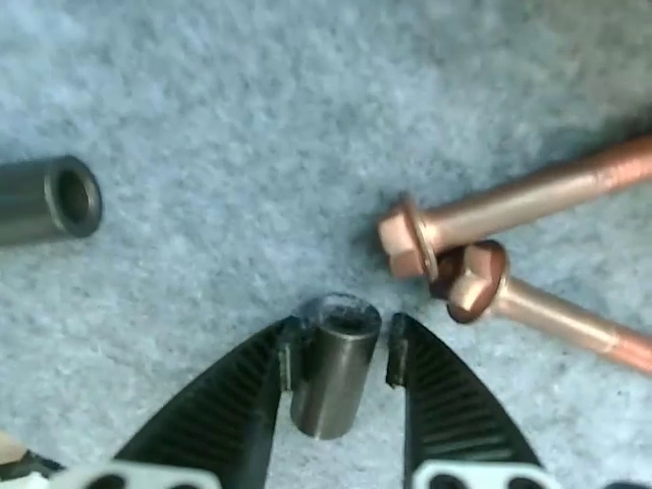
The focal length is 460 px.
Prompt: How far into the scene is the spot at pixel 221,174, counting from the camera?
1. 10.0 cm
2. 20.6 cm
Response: 1.

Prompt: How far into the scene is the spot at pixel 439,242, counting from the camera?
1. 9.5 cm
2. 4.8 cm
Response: 1.

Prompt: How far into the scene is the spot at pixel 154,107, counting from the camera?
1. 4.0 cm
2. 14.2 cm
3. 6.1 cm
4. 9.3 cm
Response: 4.

